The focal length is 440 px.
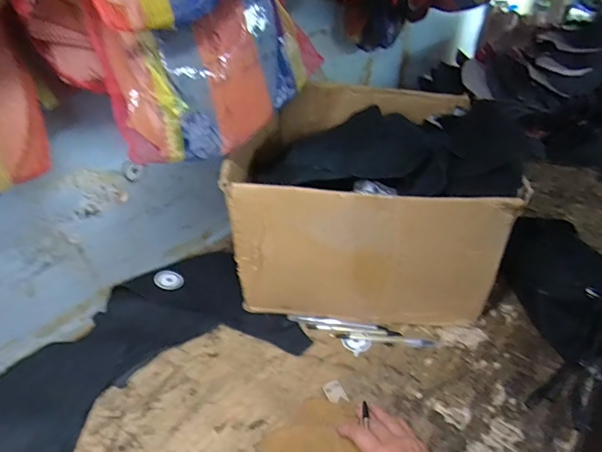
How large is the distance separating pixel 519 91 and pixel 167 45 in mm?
898

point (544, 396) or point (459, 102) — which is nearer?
point (544, 396)

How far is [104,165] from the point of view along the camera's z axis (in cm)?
61.2

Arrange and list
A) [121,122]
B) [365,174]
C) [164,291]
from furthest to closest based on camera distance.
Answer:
[164,291] → [365,174] → [121,122]

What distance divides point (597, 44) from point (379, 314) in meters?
0.91

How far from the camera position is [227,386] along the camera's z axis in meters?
0.57

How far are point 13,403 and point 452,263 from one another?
0.57 metres

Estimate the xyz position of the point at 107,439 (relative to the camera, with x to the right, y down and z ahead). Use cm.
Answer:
(-22.6, 24.9, 52.4)

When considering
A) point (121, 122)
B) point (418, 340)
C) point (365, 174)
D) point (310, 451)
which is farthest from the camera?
point (418, 340)

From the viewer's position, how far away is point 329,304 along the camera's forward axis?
0.63 metres

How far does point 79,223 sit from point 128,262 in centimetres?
10.7

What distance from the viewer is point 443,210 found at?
49.0 centimetres

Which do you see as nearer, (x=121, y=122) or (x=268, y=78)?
(x=121, y=122)

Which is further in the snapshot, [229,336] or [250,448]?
[229,336]

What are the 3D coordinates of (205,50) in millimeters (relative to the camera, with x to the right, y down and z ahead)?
(-102, -190, 481)

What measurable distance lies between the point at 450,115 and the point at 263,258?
0.43m

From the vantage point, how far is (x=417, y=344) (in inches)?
24.02

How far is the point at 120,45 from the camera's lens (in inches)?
16.74

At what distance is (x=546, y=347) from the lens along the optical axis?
1.957ft

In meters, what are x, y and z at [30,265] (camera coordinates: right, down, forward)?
(-0.354, 0.052, 0.593)

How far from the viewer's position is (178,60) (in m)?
0.46

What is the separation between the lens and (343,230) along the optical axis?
0.53 meters
